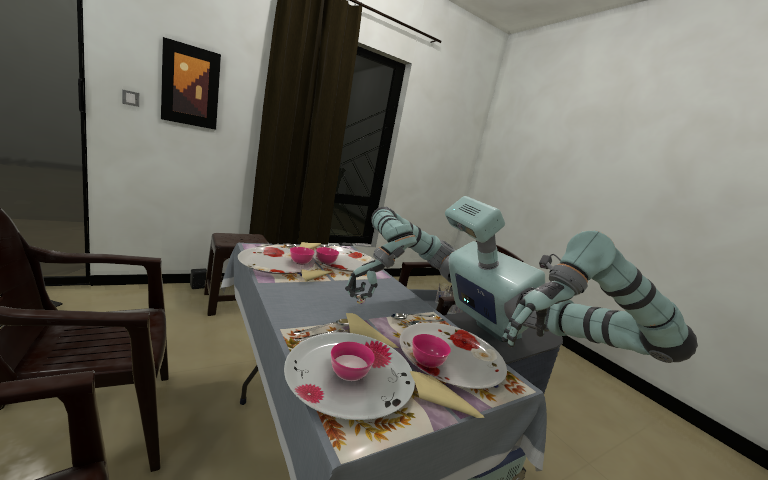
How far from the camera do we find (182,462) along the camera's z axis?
4.085ft

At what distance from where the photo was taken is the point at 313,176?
2.73 m

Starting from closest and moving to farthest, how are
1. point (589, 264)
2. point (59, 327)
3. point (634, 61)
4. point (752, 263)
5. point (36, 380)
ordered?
point (589, 264) < point (36, 380) < point (59, 327) < point (752, 263) < point (634, 61)

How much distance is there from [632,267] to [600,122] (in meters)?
2.59

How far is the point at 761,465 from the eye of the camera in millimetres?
1843

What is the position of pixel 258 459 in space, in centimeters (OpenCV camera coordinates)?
(-50.3, 88.1, 131.5)

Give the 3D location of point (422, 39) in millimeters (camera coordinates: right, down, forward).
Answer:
(347, -1805, 2949)

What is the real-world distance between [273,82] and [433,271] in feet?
8.44

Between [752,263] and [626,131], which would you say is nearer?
[752,263]

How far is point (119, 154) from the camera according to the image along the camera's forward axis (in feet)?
7.05

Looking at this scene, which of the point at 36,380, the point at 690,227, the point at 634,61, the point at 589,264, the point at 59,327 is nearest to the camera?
the point at 589,264

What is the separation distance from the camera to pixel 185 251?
2.52m

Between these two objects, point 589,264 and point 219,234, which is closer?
point 589,264

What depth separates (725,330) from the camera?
1990mm

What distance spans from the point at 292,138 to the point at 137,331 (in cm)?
194.0

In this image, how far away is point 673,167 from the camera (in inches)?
87.69

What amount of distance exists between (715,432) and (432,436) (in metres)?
2.47

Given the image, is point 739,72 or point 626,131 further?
point 626,131

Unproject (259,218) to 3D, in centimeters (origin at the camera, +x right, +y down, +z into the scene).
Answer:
(-98.4, -17.0, 259.1)

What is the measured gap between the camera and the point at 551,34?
3006 mm

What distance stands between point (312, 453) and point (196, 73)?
2.46 meters

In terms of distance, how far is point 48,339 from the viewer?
1166 mm

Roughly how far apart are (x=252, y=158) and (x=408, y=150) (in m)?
1.46
